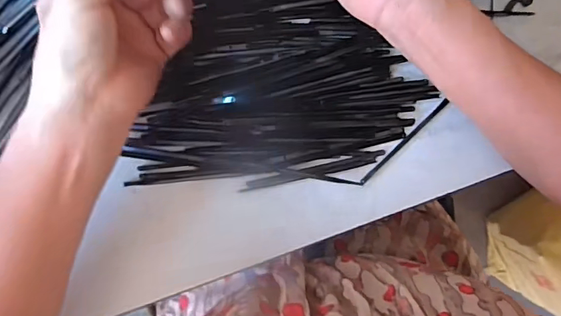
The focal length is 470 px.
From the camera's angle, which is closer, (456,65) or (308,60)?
(456,65)

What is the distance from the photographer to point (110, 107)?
0.267 meters

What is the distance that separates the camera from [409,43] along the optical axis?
271 mm

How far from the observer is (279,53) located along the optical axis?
1.088 feet

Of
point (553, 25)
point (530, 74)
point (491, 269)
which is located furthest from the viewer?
point (491, 269)

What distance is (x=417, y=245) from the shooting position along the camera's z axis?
19.25 inches

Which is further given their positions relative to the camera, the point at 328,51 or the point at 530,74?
the point at 328,51

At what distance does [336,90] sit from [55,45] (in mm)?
171

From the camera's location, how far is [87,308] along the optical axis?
0.360m

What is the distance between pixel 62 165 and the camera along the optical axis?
0.873 feet

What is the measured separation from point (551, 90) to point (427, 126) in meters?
0.094

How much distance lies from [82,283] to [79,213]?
92 millimetres

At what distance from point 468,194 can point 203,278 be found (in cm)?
81.2

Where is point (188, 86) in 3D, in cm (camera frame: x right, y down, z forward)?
(-6.1, -5.1, 33.9)

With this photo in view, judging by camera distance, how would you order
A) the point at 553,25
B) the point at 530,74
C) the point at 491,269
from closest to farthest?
the point at 530,74 < the point at 553,25 < the point at 491,269

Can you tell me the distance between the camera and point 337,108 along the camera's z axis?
335 millimetres

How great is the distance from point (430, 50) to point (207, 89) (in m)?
0.157

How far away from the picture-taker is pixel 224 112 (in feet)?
1.108

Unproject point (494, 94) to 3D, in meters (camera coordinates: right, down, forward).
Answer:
(0.126, -0.037, 0.262)

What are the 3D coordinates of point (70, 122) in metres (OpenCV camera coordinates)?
(-0.104, -0.019, 0.260)

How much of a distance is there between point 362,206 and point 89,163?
17.2 centimetres

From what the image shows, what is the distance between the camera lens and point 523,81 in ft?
0.827

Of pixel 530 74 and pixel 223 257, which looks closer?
pixel 530 74
